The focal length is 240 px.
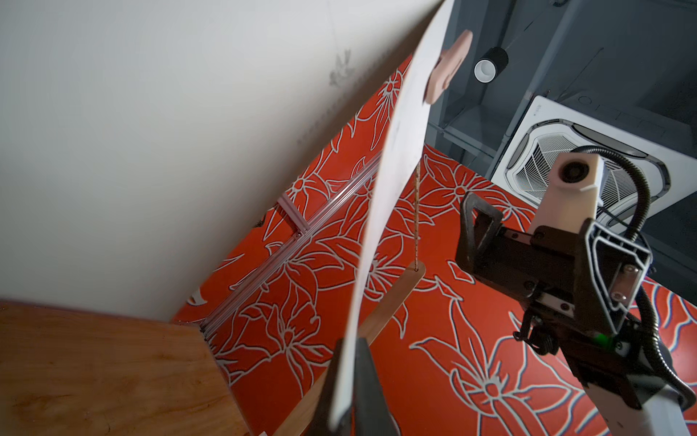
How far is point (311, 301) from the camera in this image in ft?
2.431

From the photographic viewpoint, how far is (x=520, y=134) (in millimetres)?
1871

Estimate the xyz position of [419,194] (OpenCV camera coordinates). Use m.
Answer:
(0.230, -0.052, 0.844)

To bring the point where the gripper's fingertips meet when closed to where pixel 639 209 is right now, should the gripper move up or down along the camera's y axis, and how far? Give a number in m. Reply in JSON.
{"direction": "up", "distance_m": 0.051}

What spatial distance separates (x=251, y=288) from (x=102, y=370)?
0.395 metres

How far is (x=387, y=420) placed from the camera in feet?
0.197

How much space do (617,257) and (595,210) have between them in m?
0.061

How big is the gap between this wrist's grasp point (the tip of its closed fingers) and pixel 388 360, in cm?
63.8

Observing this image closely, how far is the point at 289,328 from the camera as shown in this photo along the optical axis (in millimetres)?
716

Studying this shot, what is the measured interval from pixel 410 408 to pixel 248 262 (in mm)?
562

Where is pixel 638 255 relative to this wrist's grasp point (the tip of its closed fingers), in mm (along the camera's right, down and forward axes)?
(214, -19, 88)

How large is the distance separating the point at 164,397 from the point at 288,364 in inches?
11.83

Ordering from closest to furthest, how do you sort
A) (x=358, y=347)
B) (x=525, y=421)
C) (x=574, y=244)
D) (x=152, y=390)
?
(x=358, y=347)
(x=574, y=244)
(x=152, y=390)
(x=525, y=421)

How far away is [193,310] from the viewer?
2.186 feet

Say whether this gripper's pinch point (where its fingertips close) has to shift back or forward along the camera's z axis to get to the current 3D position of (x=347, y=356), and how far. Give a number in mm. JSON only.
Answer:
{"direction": "back", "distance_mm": 17}

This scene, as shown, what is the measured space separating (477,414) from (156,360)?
69.6 cm

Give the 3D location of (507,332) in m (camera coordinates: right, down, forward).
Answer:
(0.395, 0.291, 0.625)

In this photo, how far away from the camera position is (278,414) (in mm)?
626

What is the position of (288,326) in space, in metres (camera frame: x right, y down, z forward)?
(-0.188, 0.318, 0.718)

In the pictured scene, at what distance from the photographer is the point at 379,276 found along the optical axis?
74.5cm

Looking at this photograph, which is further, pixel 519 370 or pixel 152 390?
pixel 519 370

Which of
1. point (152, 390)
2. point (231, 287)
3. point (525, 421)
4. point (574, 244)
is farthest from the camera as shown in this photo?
point (231, 287)

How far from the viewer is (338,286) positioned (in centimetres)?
75.0

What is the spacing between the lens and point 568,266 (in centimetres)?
21.6

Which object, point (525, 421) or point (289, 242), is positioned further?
point (289, 242)

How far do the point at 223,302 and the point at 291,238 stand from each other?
268 millimetres

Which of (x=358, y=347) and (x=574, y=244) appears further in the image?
(x=574, y=244)
